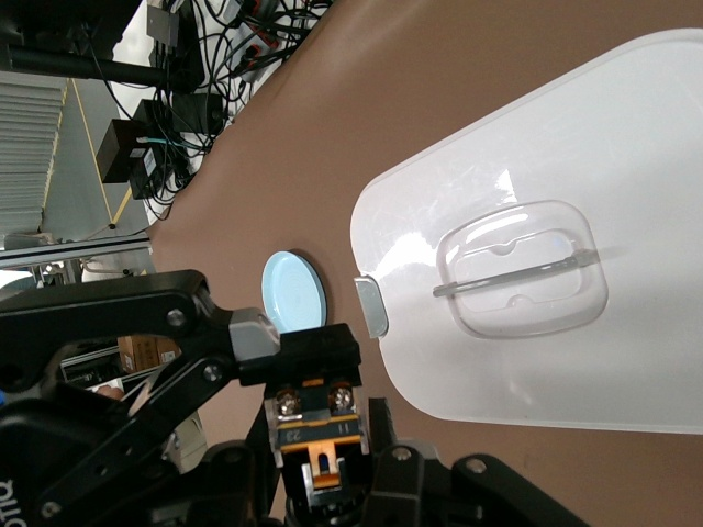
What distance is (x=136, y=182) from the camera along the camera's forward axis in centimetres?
121.0

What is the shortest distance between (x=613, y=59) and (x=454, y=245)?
165mm

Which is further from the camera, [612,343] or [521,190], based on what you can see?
[521,190]

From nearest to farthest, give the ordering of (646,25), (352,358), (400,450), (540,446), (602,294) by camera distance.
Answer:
(400,450), (352,358), (602,294), (646,25), (540,446)

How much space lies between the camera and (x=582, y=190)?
27.8 cm

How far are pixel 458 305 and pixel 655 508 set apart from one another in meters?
0.293

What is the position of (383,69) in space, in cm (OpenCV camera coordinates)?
(4.0, -26.1, 56.4)

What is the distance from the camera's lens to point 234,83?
84.0cm

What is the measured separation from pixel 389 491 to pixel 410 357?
0.320 meters

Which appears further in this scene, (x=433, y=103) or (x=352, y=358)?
(x=433, y=103)

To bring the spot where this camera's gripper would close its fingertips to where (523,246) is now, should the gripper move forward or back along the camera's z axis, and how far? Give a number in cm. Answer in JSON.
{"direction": "forward", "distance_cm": 15.0}

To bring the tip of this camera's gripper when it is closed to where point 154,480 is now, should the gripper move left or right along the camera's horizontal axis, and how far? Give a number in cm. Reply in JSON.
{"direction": "left", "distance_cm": 3.9}

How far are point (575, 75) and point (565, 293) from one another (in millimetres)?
145

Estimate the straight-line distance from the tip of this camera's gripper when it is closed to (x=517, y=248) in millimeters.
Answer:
216

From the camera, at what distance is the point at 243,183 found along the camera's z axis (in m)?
0.869

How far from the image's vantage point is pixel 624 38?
0.372 meters

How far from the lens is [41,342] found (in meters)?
0.132

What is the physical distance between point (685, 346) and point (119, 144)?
1203mm

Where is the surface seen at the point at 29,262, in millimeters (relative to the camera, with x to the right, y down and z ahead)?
(-905, -6, 1173)

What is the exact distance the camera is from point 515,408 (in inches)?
13.42

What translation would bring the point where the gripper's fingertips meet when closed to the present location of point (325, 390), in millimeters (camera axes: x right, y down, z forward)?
(2, -22, -37)

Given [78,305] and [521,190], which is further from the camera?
[521,190]

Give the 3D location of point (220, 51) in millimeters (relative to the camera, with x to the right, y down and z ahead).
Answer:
(-265, -424, 835)

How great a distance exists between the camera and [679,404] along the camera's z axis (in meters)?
0.260

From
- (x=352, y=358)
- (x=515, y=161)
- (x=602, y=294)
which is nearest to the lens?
(x=352, y=358)

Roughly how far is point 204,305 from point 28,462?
0.240 feet

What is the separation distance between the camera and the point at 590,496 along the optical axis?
1.491 ft
